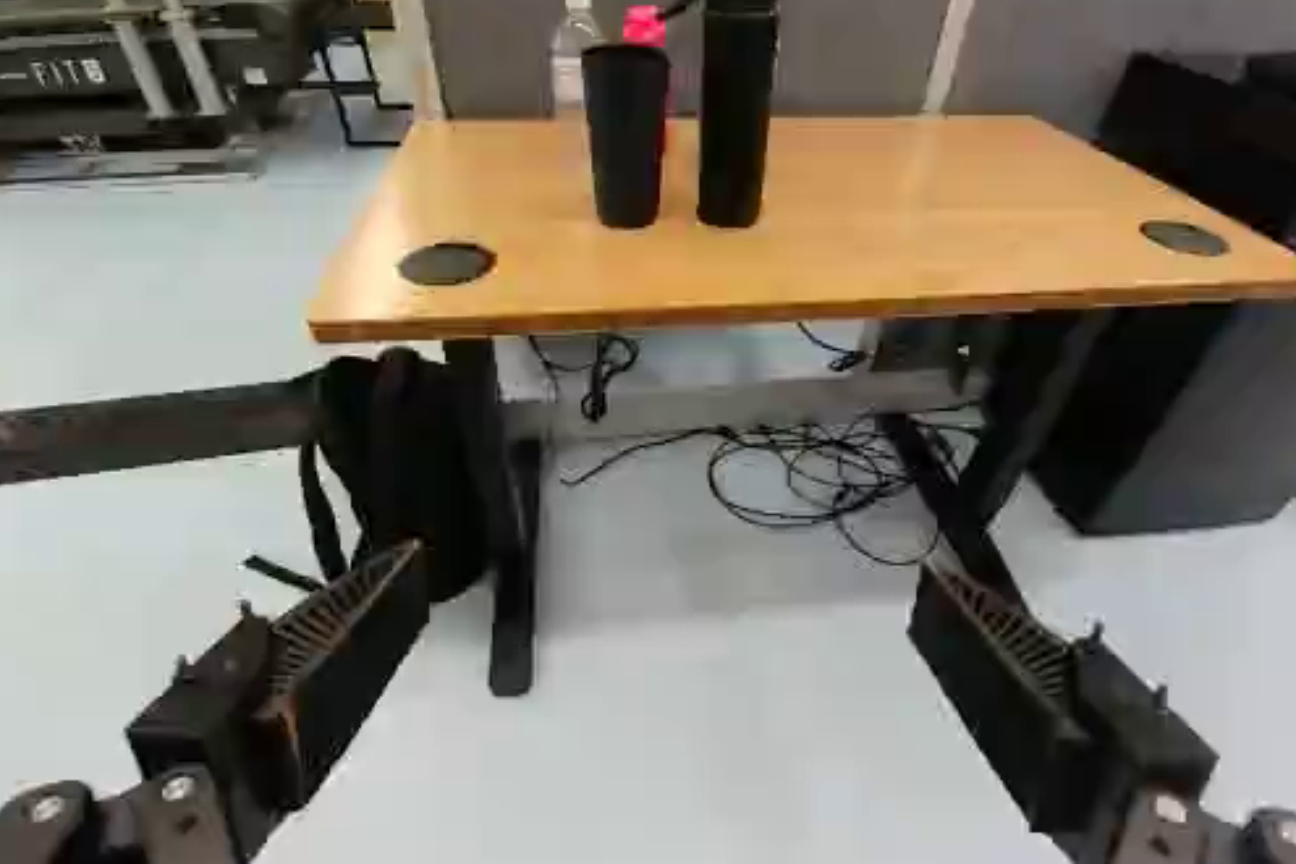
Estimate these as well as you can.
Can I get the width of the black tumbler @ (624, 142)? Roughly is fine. 0.07 meters.
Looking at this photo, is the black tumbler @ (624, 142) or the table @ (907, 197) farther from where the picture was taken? The table.
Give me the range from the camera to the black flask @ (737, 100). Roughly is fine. 0.62 meters.
